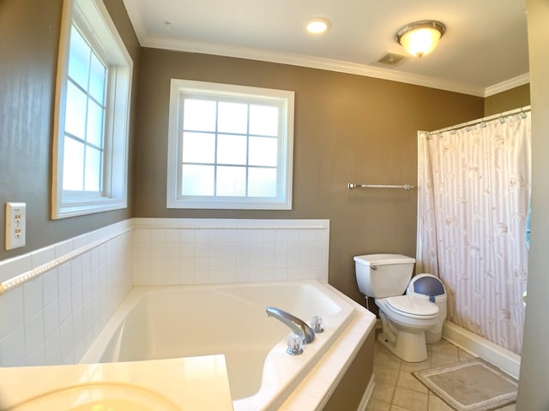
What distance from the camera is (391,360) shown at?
2.12m

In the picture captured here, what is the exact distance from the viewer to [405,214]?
267 cm

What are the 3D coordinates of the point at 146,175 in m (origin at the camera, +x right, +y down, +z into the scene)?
(-0.96, -0.22, 2.12)

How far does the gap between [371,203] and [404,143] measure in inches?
25.9

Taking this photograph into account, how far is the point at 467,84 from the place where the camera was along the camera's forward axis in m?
2.75

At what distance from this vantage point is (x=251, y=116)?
2.40 m

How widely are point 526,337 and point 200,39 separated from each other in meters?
2.68

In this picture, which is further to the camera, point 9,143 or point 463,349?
point 463,349

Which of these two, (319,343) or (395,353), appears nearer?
(319,343)

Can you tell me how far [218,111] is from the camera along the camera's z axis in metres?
2.33

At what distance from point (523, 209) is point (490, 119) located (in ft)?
2.32

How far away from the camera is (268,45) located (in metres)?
2.16

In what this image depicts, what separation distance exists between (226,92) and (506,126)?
6.87 feet

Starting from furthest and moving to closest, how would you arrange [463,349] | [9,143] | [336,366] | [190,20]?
[463,349] → [190,20] → [336,366] → [9,143]

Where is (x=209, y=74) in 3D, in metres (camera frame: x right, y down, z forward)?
(-0.50, -1.03, 2.20)

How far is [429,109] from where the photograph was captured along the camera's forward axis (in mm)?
2715

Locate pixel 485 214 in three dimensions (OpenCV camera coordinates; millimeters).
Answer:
(1626, 70, 2182)

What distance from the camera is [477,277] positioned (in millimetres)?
2256

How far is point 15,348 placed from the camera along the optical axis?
2.57ft

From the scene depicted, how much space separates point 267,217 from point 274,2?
1.47 meters

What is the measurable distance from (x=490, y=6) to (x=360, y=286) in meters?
2.09

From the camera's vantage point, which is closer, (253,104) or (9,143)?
(9,143)

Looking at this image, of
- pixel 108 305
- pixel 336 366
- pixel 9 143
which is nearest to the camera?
pixel 9 143
